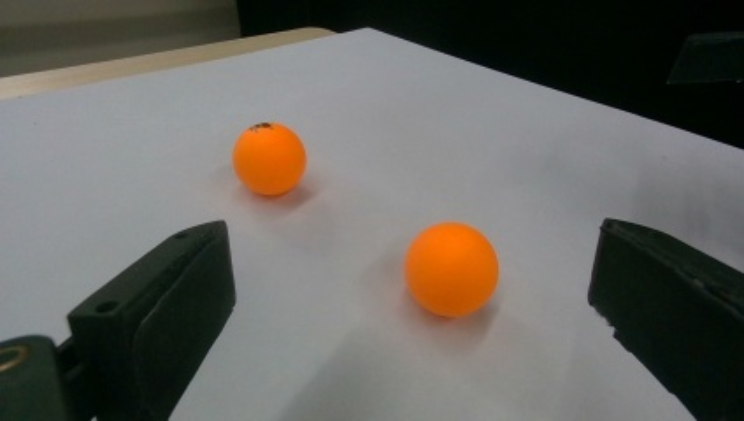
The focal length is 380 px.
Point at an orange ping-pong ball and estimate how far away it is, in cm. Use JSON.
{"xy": [450, 256], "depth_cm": 14.9}
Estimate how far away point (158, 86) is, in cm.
31.2
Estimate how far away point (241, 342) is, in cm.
14.9
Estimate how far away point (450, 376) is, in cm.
14.9
